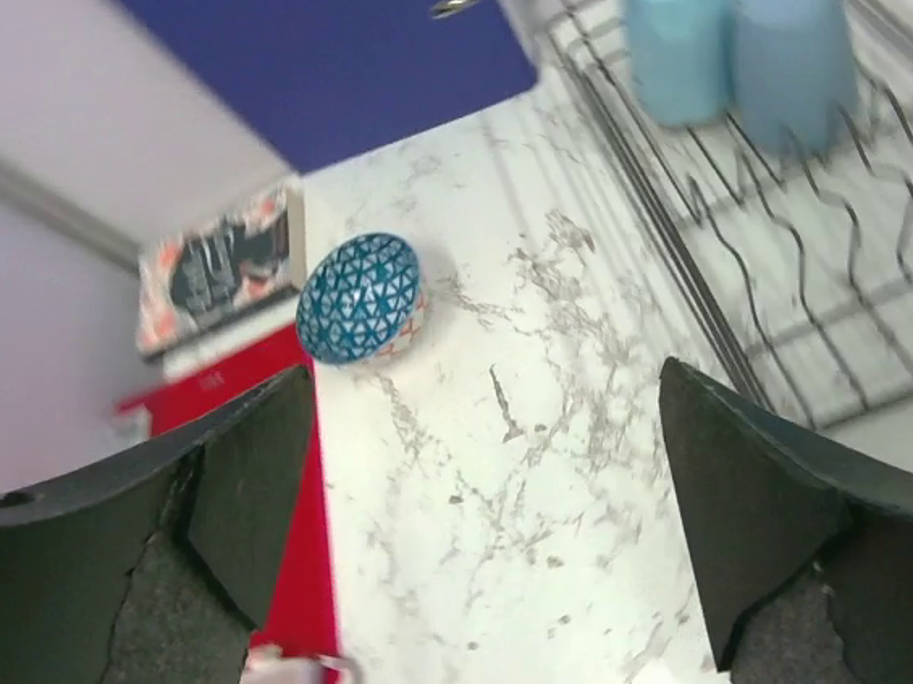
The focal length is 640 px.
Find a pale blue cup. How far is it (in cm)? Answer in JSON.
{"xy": [794, 63], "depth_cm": 38.0}
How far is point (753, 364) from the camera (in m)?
0.41
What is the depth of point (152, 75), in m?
0.58
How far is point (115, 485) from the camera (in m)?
0.08
